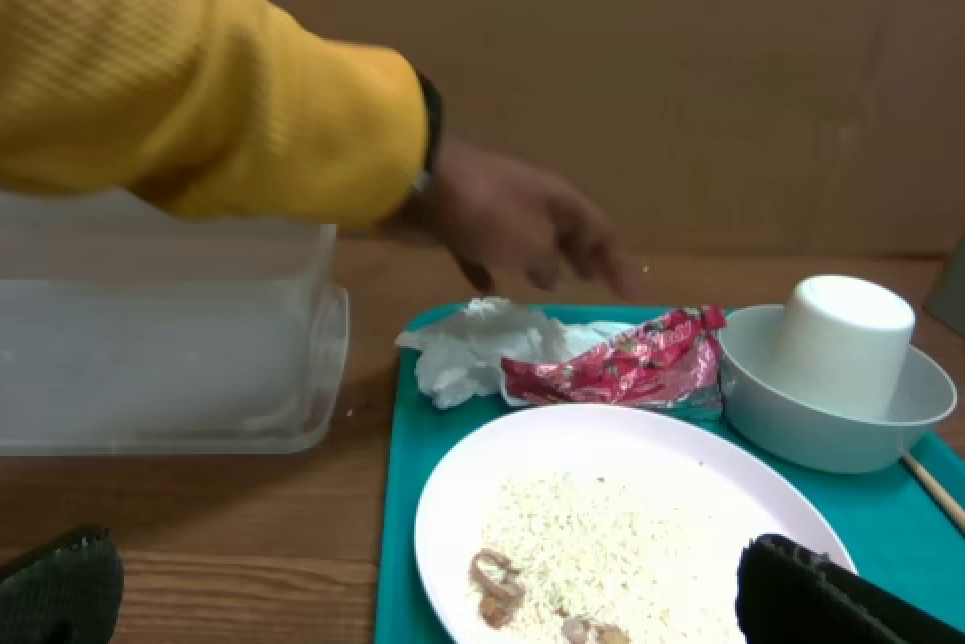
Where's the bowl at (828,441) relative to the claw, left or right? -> Right
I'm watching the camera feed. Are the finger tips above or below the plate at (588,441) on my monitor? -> Below
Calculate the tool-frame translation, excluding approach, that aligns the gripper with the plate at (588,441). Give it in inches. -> Right by 3 in, down by 5 in
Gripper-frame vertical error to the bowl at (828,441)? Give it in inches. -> Down by 5 in
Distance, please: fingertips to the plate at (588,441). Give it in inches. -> 11 in
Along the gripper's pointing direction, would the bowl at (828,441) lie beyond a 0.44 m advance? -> No
